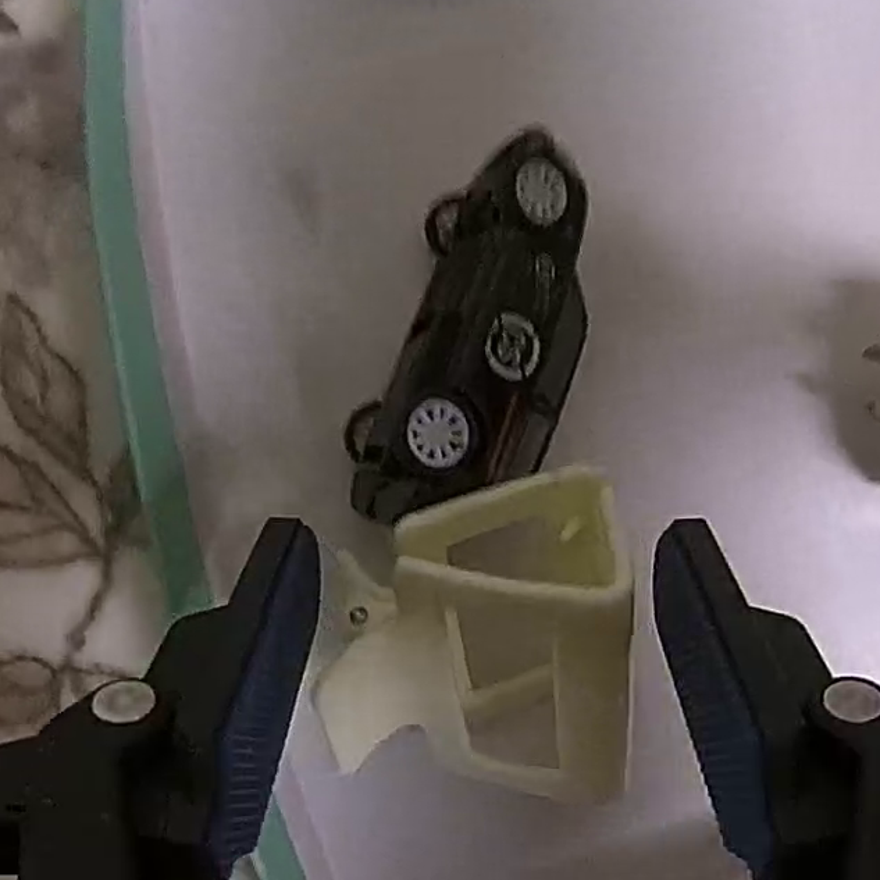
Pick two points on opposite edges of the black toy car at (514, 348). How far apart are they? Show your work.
Real size ≈ 2.9 cm
Endpoints: (416, 310), (575, 372)
Apparent size = √((575 - 416)² + (372 - 310)²) = 171 px
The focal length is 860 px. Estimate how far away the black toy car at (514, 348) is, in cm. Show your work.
Distance from the camera = focal length · real size / apparent size = 860 · 2.9 / 171 = 14.6 cm
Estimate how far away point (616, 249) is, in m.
0.177
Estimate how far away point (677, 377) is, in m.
0.172
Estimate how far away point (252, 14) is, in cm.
18.0
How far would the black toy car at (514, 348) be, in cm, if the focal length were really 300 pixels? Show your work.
Distance from the camera = focal length · real size / apparent size = 300 · 2.9 / 171 = 5.1 cm
